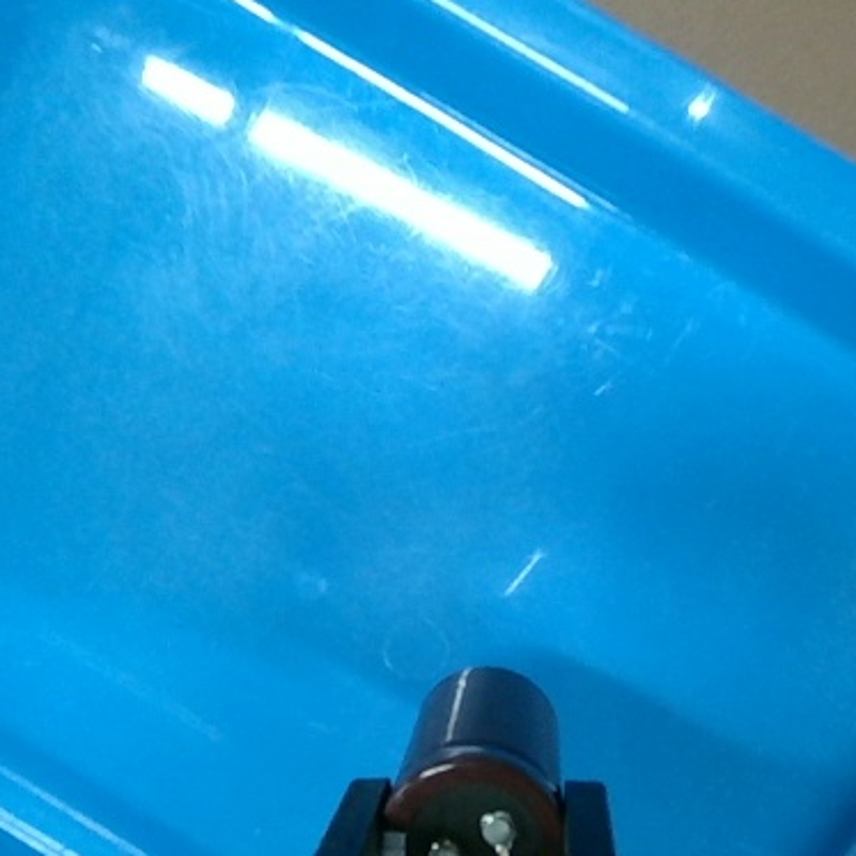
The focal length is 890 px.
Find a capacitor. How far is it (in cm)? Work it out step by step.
Position in the image: (478, 772)
Endpoints: (391, 796), (561, 796)
Apparent size = 561 - 391 = 170 px
True size ~ 2.9 cm
Depth = focal length * true size / apparent size = 890 * 2.9 / 170 = 15.2 cm
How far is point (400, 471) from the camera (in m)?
0.203
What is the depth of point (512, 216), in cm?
18.8
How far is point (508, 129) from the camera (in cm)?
18.0
